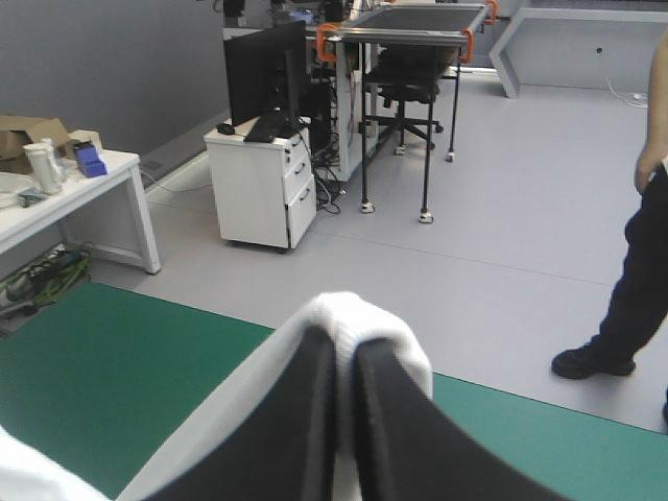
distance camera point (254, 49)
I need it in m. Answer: 2.33 meters.
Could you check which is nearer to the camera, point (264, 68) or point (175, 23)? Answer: Point (264, 68).
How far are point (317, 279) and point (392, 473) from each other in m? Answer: 2.38 meters.
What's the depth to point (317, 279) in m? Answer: 2.44 meters.
